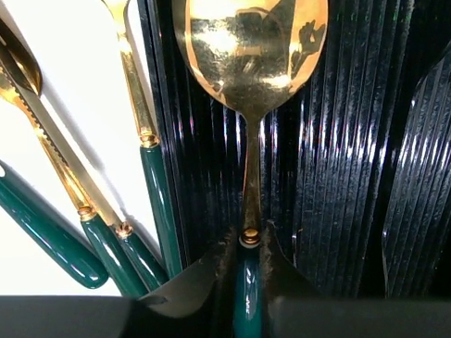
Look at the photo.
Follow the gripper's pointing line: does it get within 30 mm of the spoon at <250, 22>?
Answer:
nope
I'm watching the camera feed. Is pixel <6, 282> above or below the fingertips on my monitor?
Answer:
below
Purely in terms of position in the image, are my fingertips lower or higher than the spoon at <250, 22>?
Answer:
lower
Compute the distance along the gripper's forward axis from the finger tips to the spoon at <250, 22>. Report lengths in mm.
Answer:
19 mm
